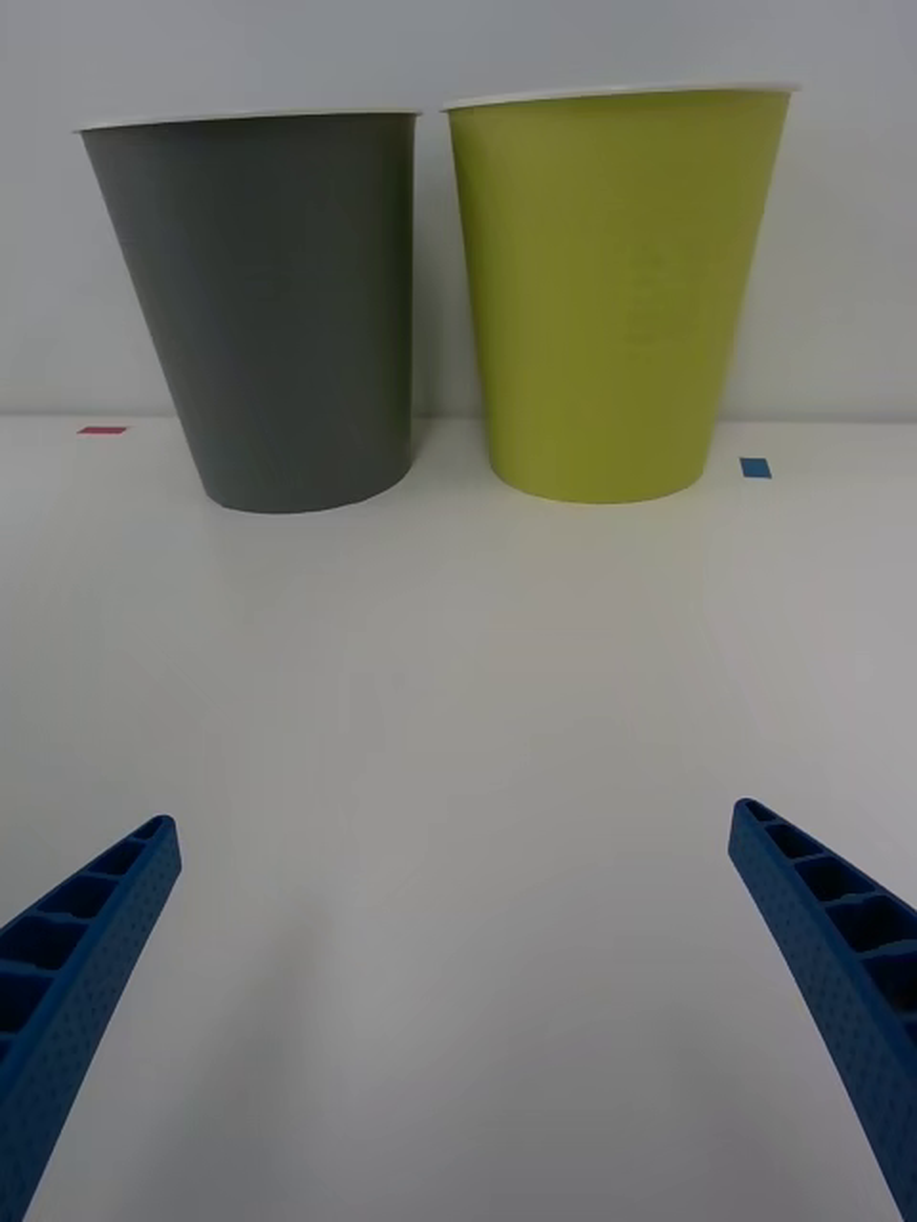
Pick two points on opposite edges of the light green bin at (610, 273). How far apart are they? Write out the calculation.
True size ≈ 22.9 cm
Edges: (619, 90), (635, 500)
Apparent size = sqrt((635 - 619)^2 + (500 - 90)^2) = 410 px
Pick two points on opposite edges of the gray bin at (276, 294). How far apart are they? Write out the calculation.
True size ≈ 22.8 cm
Edges: (246, 116), (265, 511)
Apparent size = sqrt((265 - 246)^2 + (511 - 116)^2) = 395 px
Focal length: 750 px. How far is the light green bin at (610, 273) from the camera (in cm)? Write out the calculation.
Distance from the camera = focal length * true size / apparent size = 750 * 22.9 / 410 = 41.9 cm
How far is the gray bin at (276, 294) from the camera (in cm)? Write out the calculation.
Distance from the camera = focal length * true size / apparent size = 750 * 22.8 / 395 = 43.3 cm
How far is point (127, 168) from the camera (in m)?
0.391
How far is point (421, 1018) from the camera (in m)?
0.214
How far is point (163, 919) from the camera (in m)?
0.247
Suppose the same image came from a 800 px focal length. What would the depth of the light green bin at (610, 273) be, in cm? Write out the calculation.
Distance from the camera = focal length * true size / apparent size = 800 * 22.9 / 410 = 44.7 cm
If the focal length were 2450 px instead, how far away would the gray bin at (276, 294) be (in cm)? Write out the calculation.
Distance from the camera = focal length * true size / apparent size = 2450 * 22.8 / 395 = 141.4 cm
